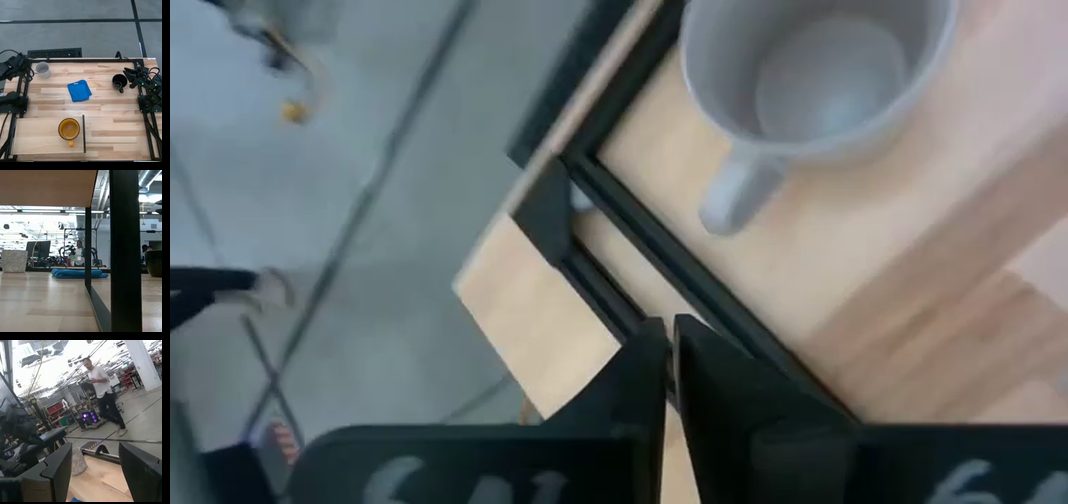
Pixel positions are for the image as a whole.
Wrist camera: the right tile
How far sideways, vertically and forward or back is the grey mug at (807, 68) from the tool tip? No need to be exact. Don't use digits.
Right: ten centimetres, up: seven centimetres, forward: nineteen centimetres
